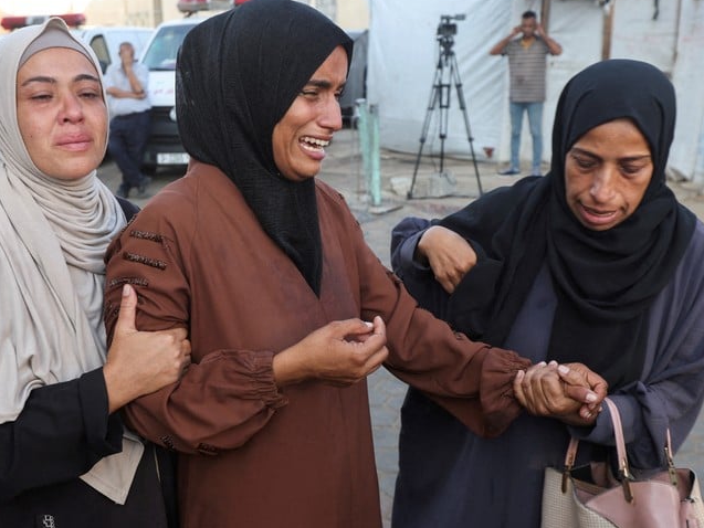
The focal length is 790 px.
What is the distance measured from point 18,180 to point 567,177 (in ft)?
3.94

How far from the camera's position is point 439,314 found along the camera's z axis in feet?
6.80

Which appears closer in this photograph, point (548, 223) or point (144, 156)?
point (548, 223)

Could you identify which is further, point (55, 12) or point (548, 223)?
point (55, 12)

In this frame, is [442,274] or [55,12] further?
[55,12]

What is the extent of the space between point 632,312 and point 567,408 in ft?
0.88

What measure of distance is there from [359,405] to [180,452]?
387mm

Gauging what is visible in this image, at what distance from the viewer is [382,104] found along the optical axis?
13040 millimetres

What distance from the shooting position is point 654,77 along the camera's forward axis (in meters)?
1.81

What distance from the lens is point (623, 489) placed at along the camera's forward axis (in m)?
1.65

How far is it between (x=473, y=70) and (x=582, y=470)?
10233mm

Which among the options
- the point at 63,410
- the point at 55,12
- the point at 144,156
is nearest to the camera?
the point at 63,410

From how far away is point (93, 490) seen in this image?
4.99 feet

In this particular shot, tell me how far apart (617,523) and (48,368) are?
1.16m

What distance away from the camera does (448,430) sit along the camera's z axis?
2.04 metres

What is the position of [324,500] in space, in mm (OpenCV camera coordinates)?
(-55, 471, 1576)

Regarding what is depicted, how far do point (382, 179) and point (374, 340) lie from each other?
9.31 metres

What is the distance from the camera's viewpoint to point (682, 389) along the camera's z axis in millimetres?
1822

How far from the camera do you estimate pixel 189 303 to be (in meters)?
1.45

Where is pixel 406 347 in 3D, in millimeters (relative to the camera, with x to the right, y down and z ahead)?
(120, 186, 1779)

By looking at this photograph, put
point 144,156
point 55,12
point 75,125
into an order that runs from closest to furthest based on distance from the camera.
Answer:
point 75,125 → point 144,156 → point 55,12

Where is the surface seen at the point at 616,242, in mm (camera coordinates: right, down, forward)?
(591, -48, 1807)

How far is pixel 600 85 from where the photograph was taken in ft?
5.88
